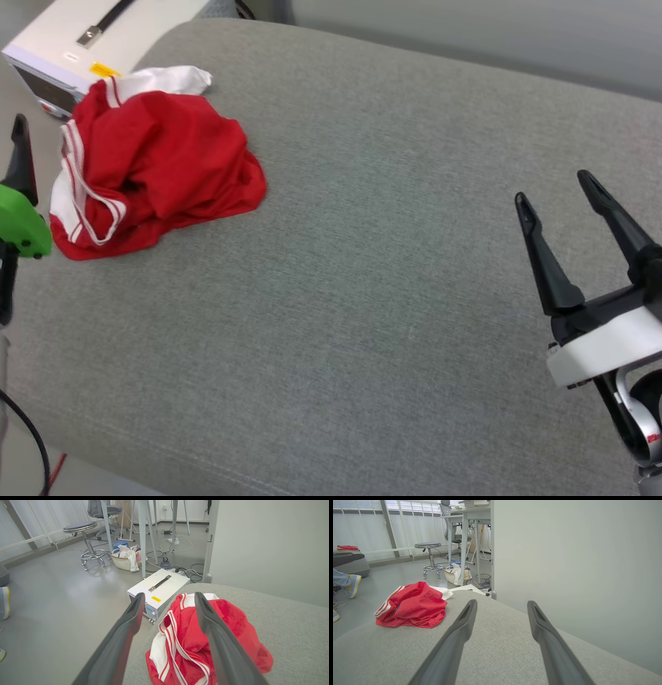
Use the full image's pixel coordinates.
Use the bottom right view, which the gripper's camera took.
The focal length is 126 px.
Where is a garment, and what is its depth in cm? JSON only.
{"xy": [415, 608], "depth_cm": 35.0}
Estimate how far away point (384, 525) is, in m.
2.17
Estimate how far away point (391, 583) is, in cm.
156.5
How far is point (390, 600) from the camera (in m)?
0.38
